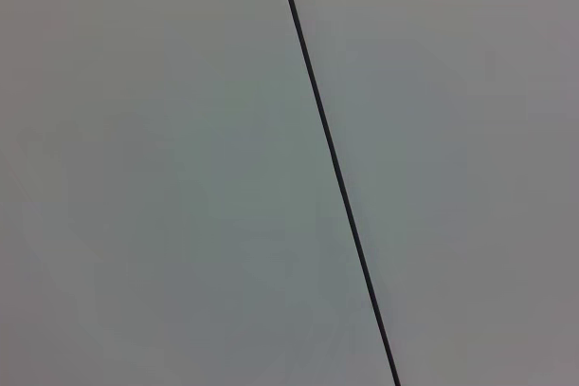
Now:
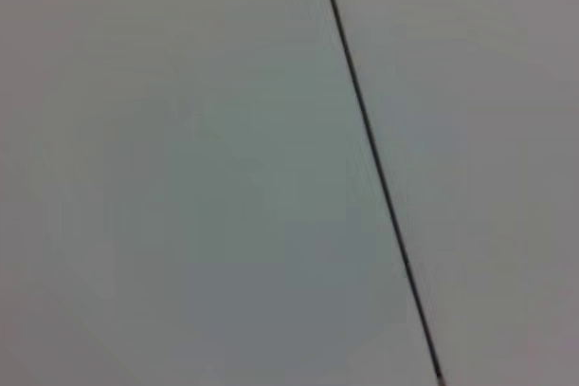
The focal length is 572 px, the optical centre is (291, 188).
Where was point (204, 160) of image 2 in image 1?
[172, 189]
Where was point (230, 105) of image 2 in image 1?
[199, 135]
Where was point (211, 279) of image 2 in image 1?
[177, 305]
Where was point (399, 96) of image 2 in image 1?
[363, 129]
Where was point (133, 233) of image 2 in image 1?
[100, 259]
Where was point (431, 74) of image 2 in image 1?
[394, 109]
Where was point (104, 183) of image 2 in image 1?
[73, 210]
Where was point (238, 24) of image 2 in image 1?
[207, 57]
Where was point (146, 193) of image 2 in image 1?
[114, 219]
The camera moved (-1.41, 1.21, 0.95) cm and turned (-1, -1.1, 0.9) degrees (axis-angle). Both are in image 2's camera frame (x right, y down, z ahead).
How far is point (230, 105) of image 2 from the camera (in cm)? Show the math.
Match in image 1: (199, 135)
Lens distortion: small
With the camera's turn undone = (199, 135) rotated by (1, 1.1, -0.9) degrees = (209, 126)
Disparity in x = 209 − 230 = -21 px
Pixels from centre = 209 − 291 = -82 px
Depth = (focal length × move right − pixels from centre × move ahead) / disparity = (572 × (-1.41) − (-82) × 0.95) / (-21) = (-806.52 − (-77.9)) / (-21) = -728.62 / (-21) = 34.7 cm
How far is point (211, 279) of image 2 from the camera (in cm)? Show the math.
Match in image 1: (177, 305)
Lens distortion: small
With the camera's turn undone = (177, 305) rotated by (1, 1.1, -0.9) degrees = (191, 296)
Disparity in x = 191 − 211 = -20 px
Pixels from centre = 191 − 291 = -100 px
Depth = (focal length × move right − pixels from centre × move ahead) / disparity = (572 × (-1.41) − (-100) × 0.95) / (-20) = (-806.52 − (-95)) / (-20) = -711.52 / (-20) = 35.6 cm
